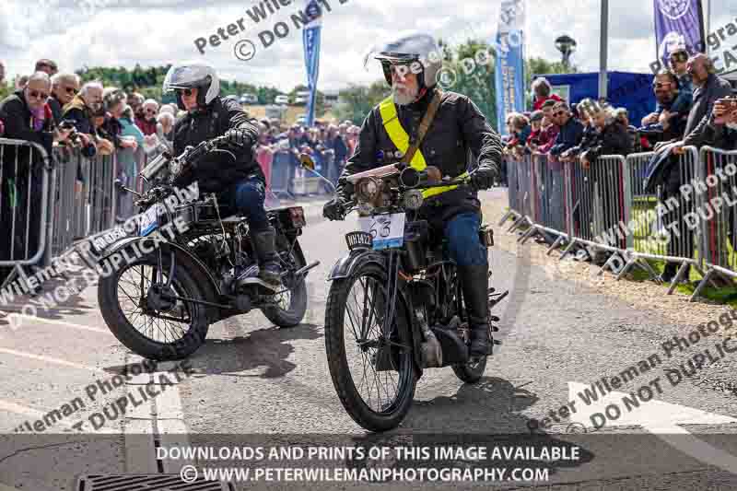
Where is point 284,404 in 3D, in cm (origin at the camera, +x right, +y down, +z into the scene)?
(-47, 88, 588)

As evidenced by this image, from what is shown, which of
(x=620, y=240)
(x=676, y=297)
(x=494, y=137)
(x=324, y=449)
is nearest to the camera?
(x=324, y=449)

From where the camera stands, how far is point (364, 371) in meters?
5.21

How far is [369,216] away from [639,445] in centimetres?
175

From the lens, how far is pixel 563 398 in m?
5.97

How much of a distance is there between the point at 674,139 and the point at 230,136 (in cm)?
564

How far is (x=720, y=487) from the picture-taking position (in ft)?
14.0

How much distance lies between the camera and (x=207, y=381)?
21.4 feet

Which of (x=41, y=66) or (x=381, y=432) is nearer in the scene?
(x=381, y=432)

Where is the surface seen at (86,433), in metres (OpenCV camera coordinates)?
(-1.39, 0.93, 5.22)

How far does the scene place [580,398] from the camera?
5949 millimetres

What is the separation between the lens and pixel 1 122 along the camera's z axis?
397 inches

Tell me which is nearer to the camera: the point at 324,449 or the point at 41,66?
the point at 324,449

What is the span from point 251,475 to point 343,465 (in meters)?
0.42

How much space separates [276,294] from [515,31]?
19462 millimetres

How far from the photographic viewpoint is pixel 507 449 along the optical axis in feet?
16.1

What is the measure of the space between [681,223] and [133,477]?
7228mm

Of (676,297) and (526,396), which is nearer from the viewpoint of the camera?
(526,396)

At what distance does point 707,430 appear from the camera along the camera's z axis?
5152 mm

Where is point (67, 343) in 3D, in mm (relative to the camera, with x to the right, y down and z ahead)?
(-2205, 716, 7777)

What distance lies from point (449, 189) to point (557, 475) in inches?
78.8

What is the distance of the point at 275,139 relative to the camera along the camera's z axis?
96.1ft

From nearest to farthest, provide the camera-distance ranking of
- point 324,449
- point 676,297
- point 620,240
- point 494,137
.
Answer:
1. point 324,449
2. point 494,137
3. point 676,297
4. point 620,240
